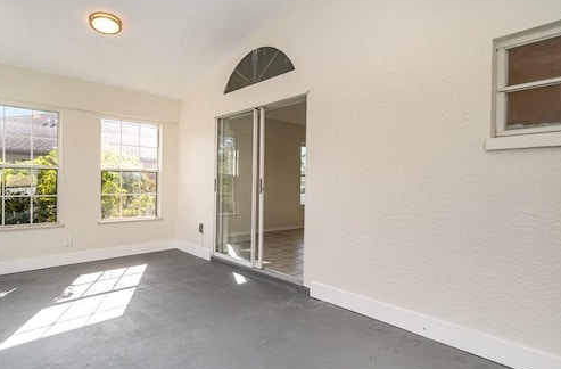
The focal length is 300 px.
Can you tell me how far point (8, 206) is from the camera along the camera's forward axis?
13.2 feet

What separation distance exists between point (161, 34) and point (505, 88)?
3.59m

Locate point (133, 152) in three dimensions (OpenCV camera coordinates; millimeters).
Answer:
(-2450, -543, 5097)

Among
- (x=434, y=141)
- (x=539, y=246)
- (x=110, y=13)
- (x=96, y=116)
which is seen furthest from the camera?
(x=96, y=116)

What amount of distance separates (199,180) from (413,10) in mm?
3783

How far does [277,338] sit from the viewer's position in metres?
2.37

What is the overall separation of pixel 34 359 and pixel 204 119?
144 inches

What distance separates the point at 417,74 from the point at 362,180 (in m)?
1.01

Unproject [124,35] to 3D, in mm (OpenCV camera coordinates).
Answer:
(-1837, -1755, 3608)

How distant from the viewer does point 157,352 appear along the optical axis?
7.13ft

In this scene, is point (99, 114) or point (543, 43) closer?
point (543, 43)

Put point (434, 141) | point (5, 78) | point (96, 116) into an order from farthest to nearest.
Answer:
point (96, 116) > point (5, 78) > point (434, 141)

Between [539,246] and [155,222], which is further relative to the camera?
[155,222]

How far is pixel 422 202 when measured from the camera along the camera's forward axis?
8.05 ft

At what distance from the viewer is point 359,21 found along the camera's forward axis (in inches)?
113

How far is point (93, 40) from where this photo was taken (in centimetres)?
364

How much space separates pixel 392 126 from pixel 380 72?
521 millimetres

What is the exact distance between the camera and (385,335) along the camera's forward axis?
2432 mm

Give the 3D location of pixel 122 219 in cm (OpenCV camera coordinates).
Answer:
(-257, 56, 496)

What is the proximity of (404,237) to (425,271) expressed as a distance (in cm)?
31

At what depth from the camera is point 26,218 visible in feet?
13.6

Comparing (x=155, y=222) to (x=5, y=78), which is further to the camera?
(x=155, y=222)

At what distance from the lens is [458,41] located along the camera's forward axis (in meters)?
2.27
